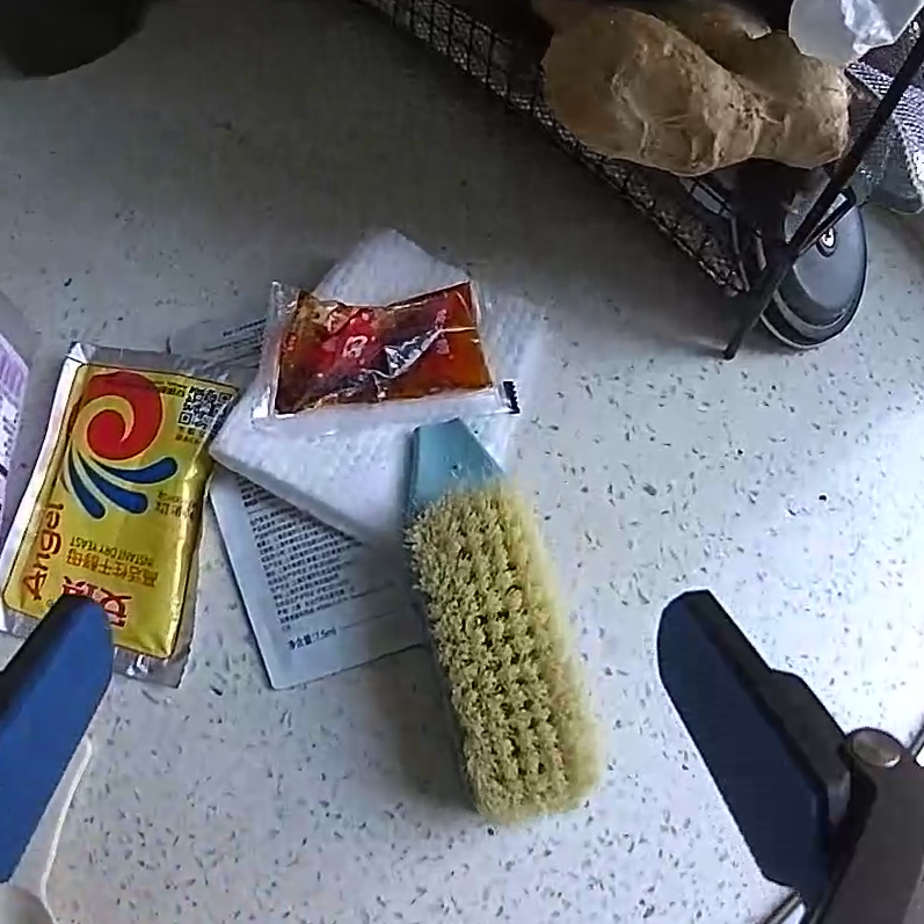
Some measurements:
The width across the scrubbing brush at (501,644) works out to 0.033 meters.
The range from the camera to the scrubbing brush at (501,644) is 0.164 meters.
